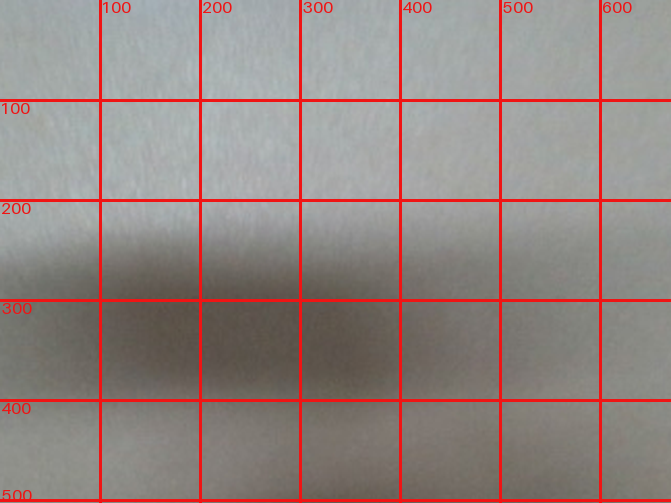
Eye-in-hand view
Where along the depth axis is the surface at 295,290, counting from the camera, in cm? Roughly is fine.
Around 15 cm
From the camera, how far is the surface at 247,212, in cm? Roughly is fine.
Around 15 cm
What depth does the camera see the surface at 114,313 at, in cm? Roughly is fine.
Around 15 cm
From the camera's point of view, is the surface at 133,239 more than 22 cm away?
No
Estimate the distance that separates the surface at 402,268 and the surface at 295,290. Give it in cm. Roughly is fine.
Around 2 cm
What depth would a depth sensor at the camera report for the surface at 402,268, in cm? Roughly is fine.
Around 15 cm
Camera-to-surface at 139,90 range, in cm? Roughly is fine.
Around 15 cm
